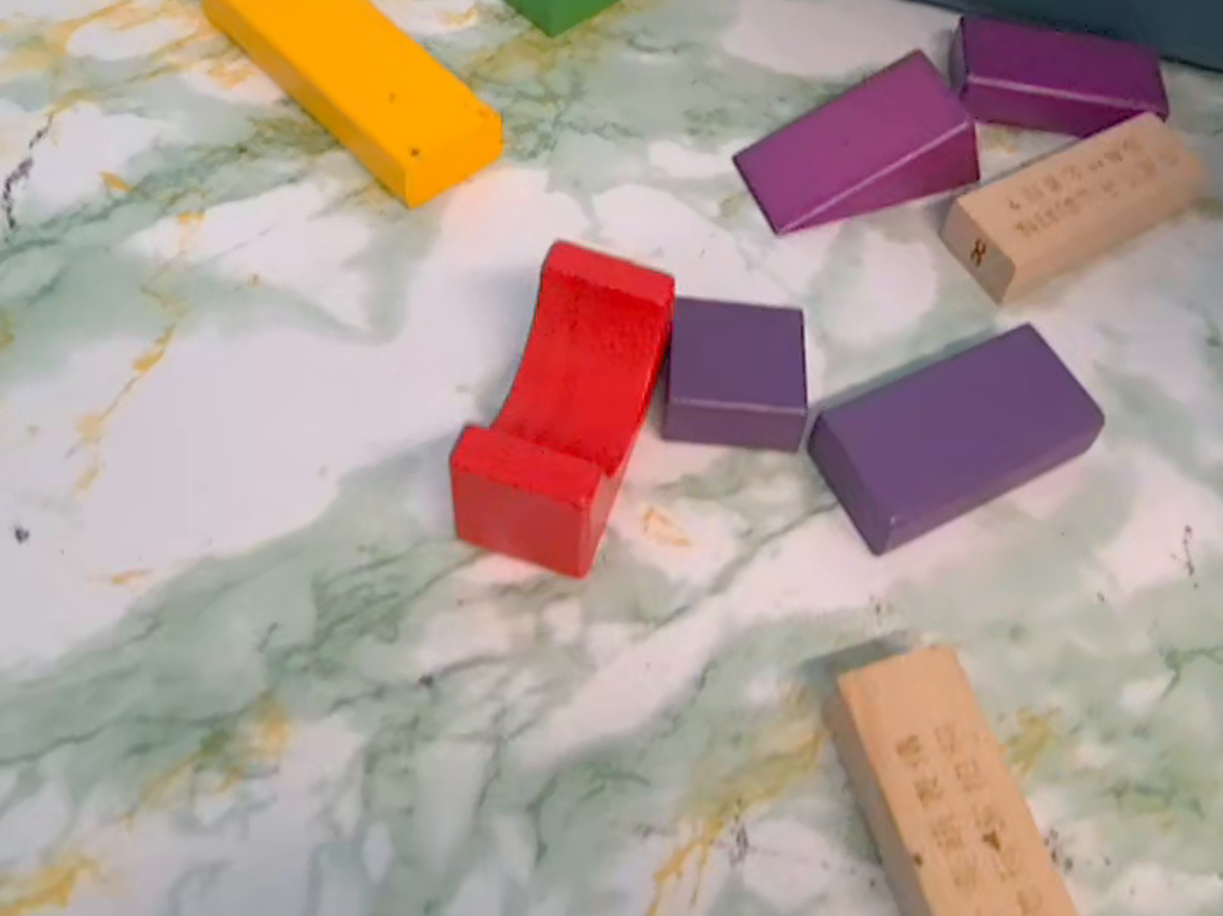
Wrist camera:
To grasp the purple bar located at (939, 439), what opening width is needed?
3.2 centimeters
the yellow bar located at (297, 16) vs the purple bar located at (939, 439), which is further away
the yellow bar
